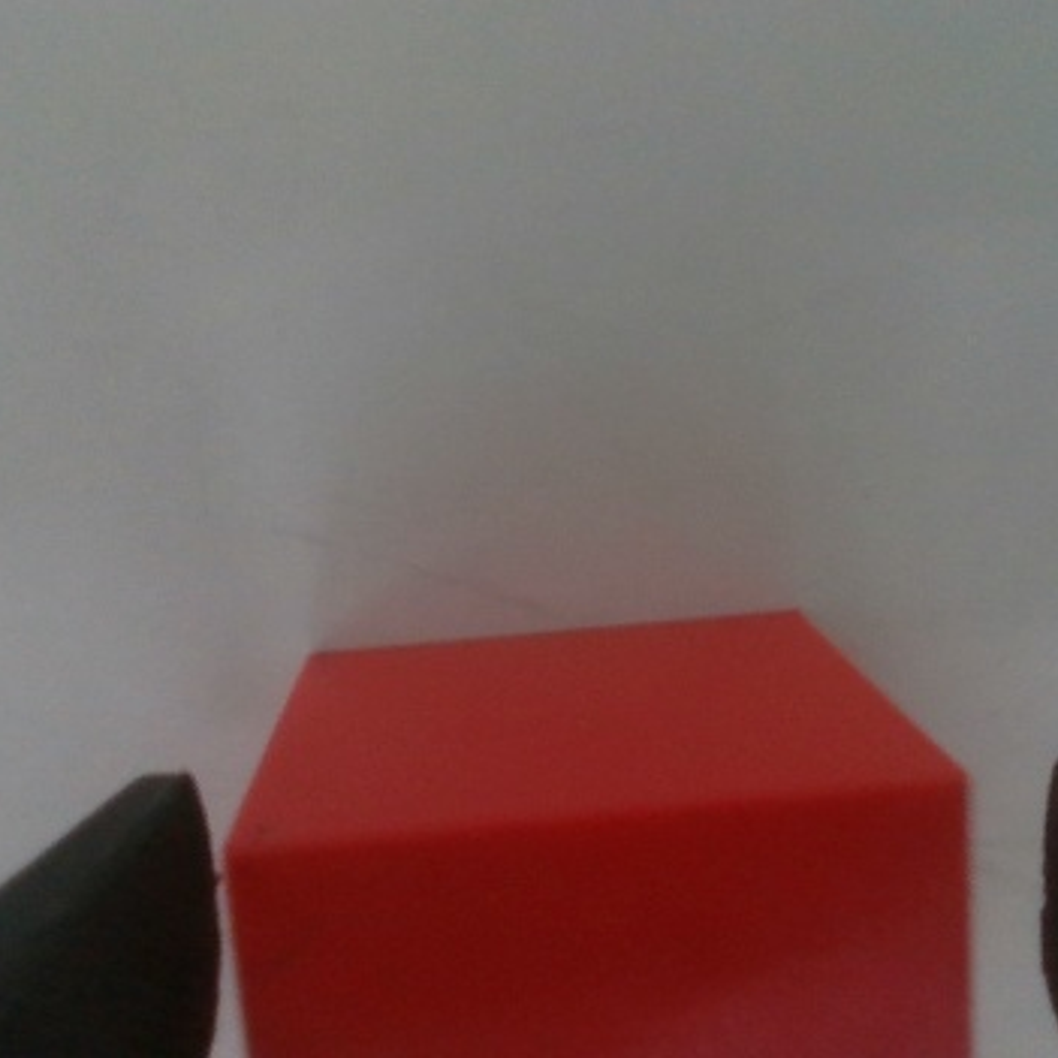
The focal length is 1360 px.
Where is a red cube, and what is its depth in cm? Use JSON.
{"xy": [598, 848], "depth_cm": 9.8}
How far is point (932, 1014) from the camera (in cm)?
10.5
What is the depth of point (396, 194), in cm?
13.8
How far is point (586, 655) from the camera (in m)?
0.139
